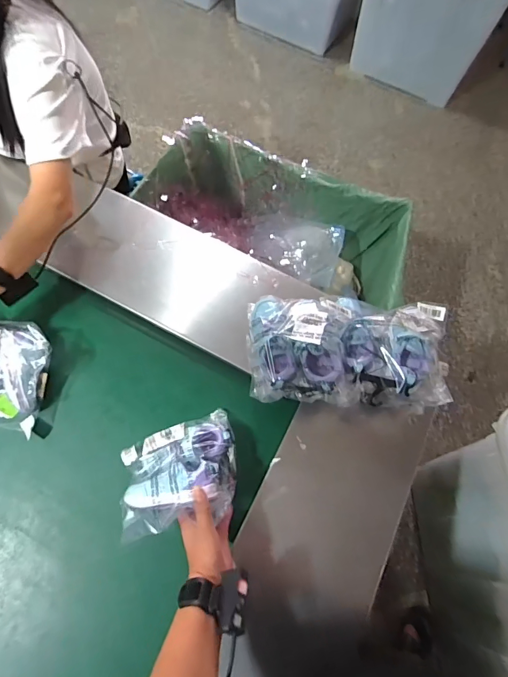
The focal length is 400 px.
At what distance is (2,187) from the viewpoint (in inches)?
37.77

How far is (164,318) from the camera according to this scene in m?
0.901

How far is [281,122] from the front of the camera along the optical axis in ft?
6.906

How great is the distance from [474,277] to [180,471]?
1.712 meters

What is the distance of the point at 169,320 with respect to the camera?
2.947 ft

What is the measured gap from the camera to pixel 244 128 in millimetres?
2092

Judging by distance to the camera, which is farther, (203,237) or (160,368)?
(203,237)

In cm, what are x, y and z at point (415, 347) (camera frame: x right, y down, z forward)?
(27.7, 1.5, 69.0)

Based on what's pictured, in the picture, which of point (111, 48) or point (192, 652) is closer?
point (192, 652)

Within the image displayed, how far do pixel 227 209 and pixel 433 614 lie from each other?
1.473 metres

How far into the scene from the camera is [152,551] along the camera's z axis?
745 mm

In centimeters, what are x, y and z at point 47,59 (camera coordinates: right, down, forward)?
(-35.8, -48.3, 69.7)

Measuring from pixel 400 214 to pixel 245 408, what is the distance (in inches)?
28.39

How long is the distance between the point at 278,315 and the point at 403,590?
3.840ft

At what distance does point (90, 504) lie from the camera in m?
0.723

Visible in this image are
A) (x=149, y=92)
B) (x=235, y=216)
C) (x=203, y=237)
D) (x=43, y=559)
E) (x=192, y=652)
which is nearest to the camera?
(x=192, y=652)

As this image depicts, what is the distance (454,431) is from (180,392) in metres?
1.290

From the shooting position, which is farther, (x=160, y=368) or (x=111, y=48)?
(x=111, y=48)

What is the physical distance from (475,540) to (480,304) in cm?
110.8

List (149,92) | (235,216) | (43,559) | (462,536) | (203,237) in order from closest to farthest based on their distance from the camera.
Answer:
(43,559) < (203,237) < (462,536) < (235,216) < (149,92)

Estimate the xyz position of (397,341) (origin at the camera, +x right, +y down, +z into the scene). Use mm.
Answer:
(252, 6, 705)

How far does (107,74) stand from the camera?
83.73 inches

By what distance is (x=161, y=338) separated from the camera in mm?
822
